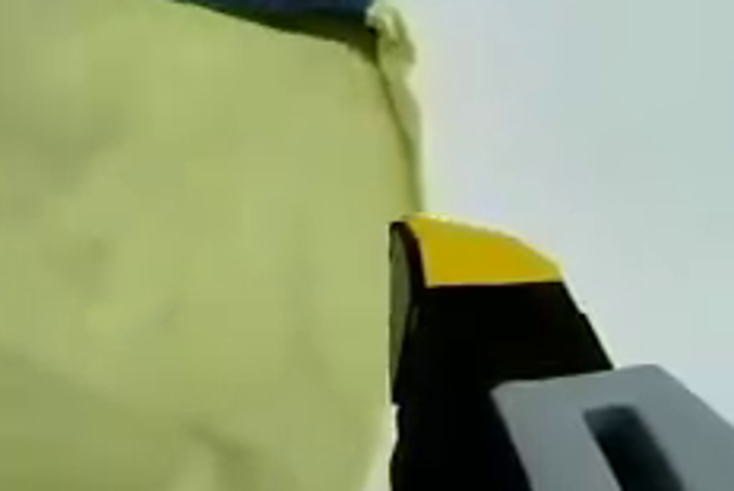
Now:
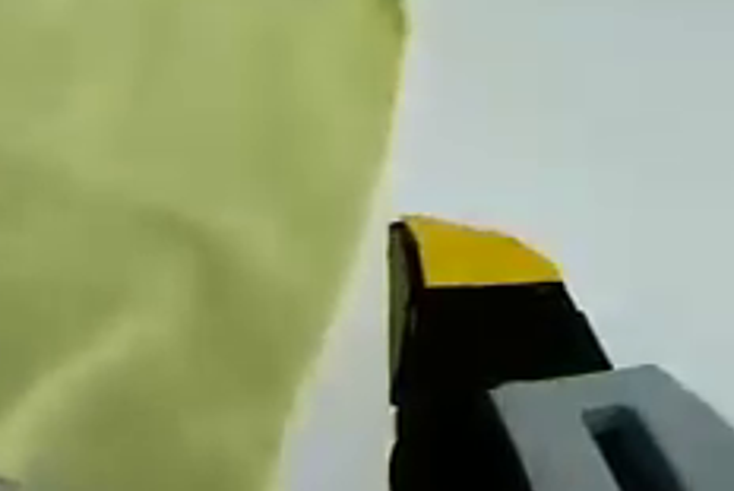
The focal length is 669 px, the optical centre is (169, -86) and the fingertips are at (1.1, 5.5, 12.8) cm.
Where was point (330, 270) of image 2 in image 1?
[351, 469]
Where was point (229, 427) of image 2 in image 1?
out of view
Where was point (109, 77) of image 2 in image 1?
[131, 293]
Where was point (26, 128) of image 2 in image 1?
[46, 338]
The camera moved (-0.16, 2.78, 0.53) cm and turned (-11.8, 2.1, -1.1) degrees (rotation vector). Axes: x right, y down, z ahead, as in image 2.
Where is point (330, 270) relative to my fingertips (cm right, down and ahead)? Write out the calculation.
Same point in image 1: (351, 469)
Lens distortion: too large to triangulate
Depth by eye ~ 15.4 cm
Right of the camera ~ 4.2 cm
Down from the camera ~ 9.3 cm
From the fingertips = (right, down, depth) - fingertips = (4.2, 9.3, 15.4) - (1.1, 5.5, 12.8) = (3.1, 3.8, 2.6) cm
Between the fingers? no
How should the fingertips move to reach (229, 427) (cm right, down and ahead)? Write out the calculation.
Same point in image 1: out of view, so can't triangulate
Depth by eye ~ 13.0 cm
Right of the camera ~ 1.5 cm
Down from the camera ~ 12.7 cm
From the fingertips = (right, down, depth) - fingertips = (1.5, 12.7, 13.0) - (1.1, 5.5, 12.8) = (0.4, 7.2, 0.2) cm
Between the fingers? no
